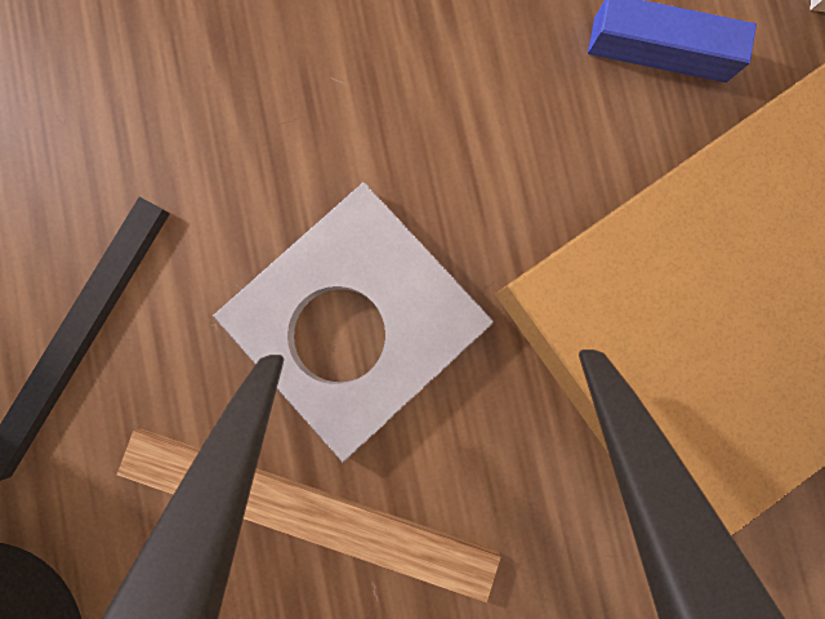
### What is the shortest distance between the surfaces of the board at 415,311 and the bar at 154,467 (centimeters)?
Approx. 1.6 cm.

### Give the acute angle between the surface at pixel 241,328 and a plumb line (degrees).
Approx. 90°.

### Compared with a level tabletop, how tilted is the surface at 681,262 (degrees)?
Approx. 0°.

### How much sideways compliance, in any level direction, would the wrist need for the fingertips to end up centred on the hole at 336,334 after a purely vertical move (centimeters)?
Approx. 3.6 cm.

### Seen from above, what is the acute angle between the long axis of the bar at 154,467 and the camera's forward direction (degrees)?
Approx. 74°.

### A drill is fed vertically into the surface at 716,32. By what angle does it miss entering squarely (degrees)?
Approx. 0°.

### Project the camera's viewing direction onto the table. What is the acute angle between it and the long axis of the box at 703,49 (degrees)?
Approx. 80°.

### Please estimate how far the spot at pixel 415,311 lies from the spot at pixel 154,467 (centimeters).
Approx. 12.1 cm.

